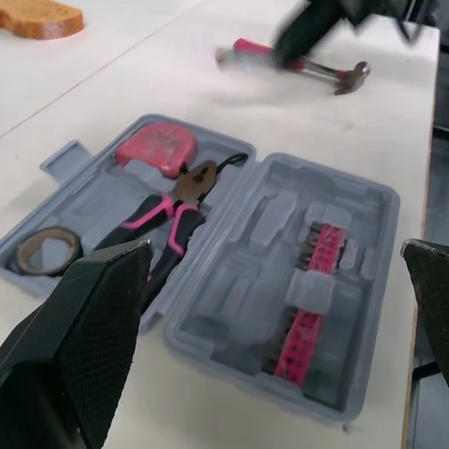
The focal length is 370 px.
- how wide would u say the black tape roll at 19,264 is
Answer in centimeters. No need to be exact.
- Approximately 4 centimeters
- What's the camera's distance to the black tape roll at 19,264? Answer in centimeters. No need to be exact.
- Approximately 24 centimeters
